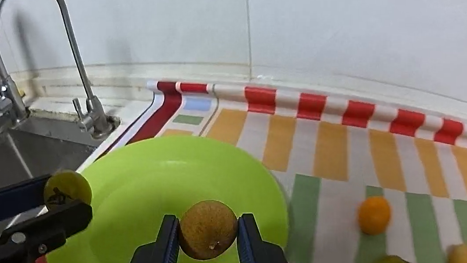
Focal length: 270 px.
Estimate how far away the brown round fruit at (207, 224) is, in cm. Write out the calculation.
Real size ~ 2.6 cm
Endpoints: (206, 200), (209, 259)
Size in pixels = sqrt((209 - 206)**2 + (259 - 200)**2) = 59 px
Depth = focal length * real size / size in pixels = 270 * 2.6 / 59 = 11.9 cm
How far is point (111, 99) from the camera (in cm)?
46.8
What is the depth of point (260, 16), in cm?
31.4
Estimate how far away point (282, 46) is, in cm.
32.8
